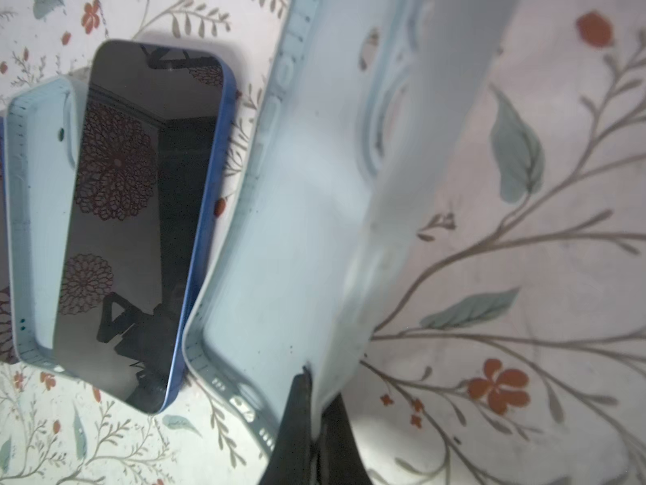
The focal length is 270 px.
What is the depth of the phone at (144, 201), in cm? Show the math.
True size: about 15.9 cm
Endpoints: (114, 396), (169, 47)
Apparent size = sqrt((169 - 114)^2 + (396 - 47)^2) = 353 px
Distance = focal length * true size / apparent size = 270 * 15.9 / 353 = 12.2 cm
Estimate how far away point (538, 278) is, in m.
0.08
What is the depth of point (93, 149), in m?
0.13
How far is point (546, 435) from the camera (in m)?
0.08
